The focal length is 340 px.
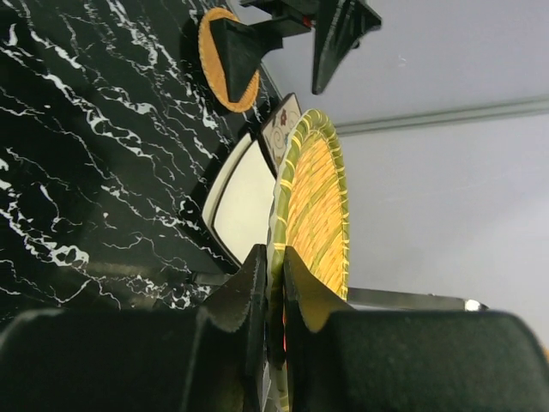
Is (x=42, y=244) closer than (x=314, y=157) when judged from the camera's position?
No

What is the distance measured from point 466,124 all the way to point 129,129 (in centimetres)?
78.0

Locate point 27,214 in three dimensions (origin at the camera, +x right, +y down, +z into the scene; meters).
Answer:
(-0.251, 0.004, 0.334)

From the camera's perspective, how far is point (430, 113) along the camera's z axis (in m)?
0.863

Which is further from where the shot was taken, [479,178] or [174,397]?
[479,178]

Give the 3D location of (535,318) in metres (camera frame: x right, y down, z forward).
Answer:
(0.452, 0.190, 0.582)

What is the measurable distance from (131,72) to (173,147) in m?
0.116

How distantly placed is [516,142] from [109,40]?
82.7 cm

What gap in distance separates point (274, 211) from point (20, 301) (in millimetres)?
335

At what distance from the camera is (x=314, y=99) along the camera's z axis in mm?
917

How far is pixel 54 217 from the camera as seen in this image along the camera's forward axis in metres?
0.357

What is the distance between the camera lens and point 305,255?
21.5 cm

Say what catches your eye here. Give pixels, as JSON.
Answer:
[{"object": "small orange plate", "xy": [211, 58]}]

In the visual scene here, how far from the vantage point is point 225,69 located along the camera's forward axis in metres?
0.325

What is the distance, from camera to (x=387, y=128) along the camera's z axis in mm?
921

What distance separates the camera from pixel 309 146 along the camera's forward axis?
19.5cm

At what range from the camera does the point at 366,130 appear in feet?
3.119
